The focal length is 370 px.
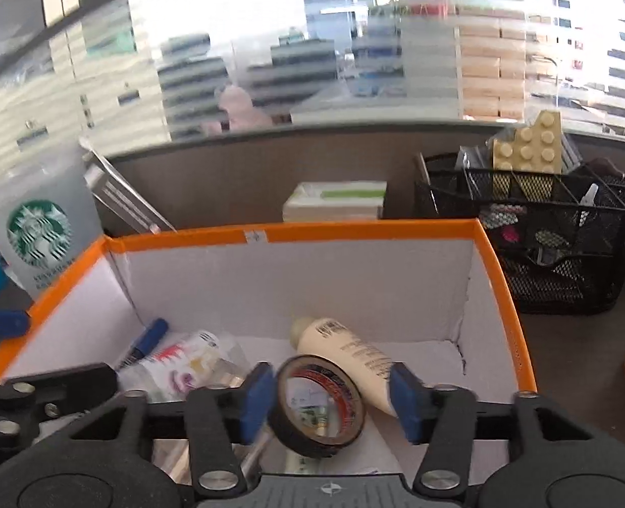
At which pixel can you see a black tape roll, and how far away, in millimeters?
(320, 413), 193 millimeters

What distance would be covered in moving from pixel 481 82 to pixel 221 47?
0.26 metres

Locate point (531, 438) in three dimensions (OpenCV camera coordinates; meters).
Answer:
(0.044, 0.036, 0.060)

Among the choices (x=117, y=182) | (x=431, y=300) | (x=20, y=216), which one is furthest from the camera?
(x=117, y=182)

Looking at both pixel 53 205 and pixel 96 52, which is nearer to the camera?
pixel 53 205

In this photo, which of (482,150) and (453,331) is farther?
(482,150)

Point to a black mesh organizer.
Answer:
[534, 229]

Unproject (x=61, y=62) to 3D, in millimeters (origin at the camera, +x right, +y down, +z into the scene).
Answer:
(-346, -270, 385)

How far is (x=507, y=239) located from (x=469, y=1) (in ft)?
0.71

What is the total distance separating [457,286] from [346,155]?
18.8cm

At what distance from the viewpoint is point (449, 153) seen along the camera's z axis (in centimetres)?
32.9

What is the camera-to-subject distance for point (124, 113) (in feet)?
1.35

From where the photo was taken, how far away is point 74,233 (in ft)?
1.10

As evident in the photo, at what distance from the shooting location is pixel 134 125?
0.42m

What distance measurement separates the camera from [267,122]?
1.242ft

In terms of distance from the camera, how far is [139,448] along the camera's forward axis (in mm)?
61

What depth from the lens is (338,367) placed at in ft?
0.69

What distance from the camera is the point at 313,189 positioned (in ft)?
1.25

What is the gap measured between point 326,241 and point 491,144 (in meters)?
0.20
